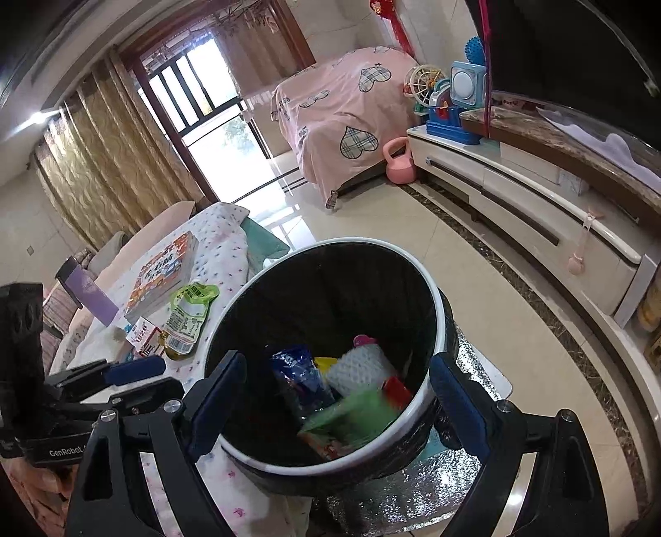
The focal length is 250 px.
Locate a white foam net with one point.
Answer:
(359, 367)

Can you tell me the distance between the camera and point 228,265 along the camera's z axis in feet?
1.193

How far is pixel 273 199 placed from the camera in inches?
75.58

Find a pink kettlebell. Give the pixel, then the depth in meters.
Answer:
(398, 161), 1.231 meters

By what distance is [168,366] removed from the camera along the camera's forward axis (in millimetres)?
252

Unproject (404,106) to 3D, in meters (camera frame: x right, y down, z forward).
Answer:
(0.352, -0.910, 1.043)

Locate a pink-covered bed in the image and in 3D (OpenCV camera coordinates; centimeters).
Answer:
(347, 115), at (5.8, -87.2, 111.3)

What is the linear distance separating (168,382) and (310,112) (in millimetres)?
1569

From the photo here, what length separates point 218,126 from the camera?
2.759 meters

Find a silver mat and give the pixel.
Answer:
(405, 499)

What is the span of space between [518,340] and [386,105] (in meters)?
1.202

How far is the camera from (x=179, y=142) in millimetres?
1724

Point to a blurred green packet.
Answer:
(355, 417)

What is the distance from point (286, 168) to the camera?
2541mm

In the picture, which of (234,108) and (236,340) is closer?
(236,340)

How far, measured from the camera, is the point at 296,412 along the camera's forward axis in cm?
25.4

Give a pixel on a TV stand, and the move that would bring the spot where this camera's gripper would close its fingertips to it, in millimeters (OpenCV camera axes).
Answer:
(528, 215), offset (557, -235, 434)

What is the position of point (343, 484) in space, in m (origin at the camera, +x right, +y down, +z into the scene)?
(0.004, 0.113, 0.110)

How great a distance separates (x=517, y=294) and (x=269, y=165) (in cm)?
313.1

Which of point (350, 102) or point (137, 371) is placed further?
point (350, 102)

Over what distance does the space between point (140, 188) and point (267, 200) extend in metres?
1.274

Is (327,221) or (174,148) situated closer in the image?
(327,221)

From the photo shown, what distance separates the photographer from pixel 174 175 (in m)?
1.741
